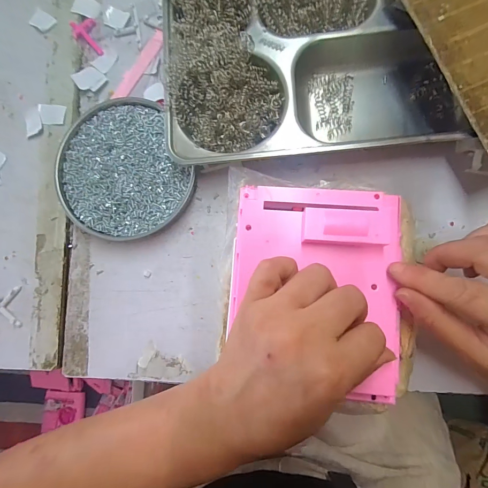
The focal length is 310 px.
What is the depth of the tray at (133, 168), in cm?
30.5
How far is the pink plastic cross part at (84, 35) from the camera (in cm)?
33.1
